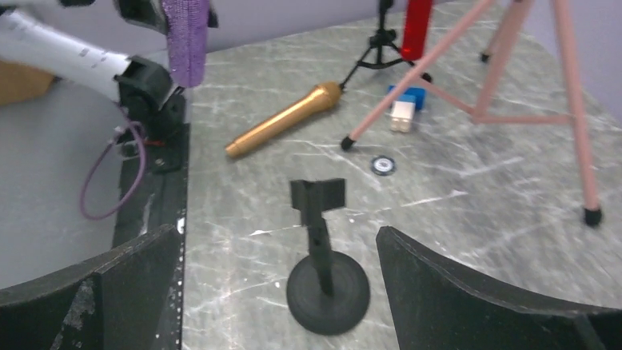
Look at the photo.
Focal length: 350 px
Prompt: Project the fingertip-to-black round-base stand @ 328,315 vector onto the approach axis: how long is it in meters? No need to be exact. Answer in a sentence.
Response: Along the tool axis, the black round-base stand @ 328,315 sits beyond the tool tip by 0.08m.

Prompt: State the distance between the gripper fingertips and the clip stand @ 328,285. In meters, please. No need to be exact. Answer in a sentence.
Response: Right now, the clip stand @ 328,285 is 0.29m from the gripper tips.

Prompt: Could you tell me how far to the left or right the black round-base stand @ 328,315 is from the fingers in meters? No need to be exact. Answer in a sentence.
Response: Centering the tool tip on the black round-base stand @ 328,315 calls for a sideways translation of 0.05m to the right.

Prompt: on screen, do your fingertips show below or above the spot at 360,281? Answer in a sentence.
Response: The fingertips appear above the spot at 360,281 in the picture.

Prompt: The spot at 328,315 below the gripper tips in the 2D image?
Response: Yes.

